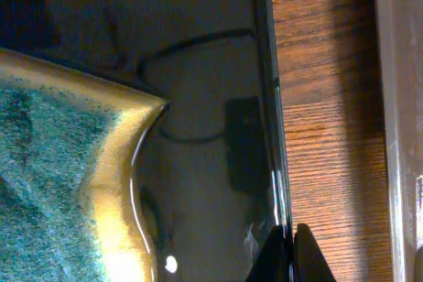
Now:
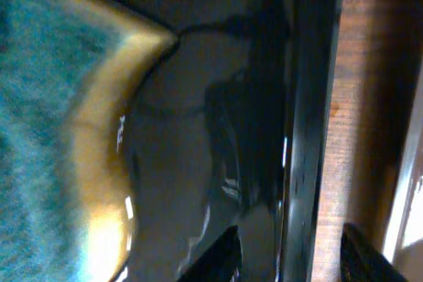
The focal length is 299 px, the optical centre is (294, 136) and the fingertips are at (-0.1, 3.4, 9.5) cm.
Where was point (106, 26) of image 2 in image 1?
[104, 109]
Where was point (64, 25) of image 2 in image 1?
[71, 115]
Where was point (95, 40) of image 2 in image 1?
[96, 123]
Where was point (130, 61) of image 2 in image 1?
[128, 130]
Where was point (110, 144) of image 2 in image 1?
[123, 197]
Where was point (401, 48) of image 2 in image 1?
[369, 62]
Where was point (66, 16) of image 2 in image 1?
[72, 108]
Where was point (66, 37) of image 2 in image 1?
[73, 125]
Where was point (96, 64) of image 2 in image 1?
[100, 140]
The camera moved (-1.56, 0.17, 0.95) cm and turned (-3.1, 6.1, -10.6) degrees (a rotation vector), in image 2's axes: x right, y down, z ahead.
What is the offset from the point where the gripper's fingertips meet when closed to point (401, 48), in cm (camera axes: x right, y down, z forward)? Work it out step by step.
Match in image 1: (369, 62)
Lens distortion: small
With the camera's turn undone = (369, 62) rotated by (3.1, -6.1, 10.6) degrees = (350, 59)
Shift in x = 350 - 401 = -51 px
Pixels from centre = 350 - 294 = 56 px
Depth = (focal length · move right - pixels from centre · move ahead) / shift = (299 · (-1.56) - 56 · 0.95) / (-51) = (-466.44 - 53.2) / (-51) = -519.64 / (-51) = 10.2 cm
Right of the camera = (x - centre x) · depth / focal length = (401 - 294) · 10.2 / 299 = 3.7 cm
Down from the camera = (y - centre y) · depth / focal length = (48 - 136) · 10.2 / 299 = -3.0 cm
Offset = (right, down, depth) - fingertips = (3.7, -3.0, 10.2) - (-0.1, 3.4, 9.5) = (3.8, -6.4, 0.7) cm
Would the fingertips close on that exact spot? no
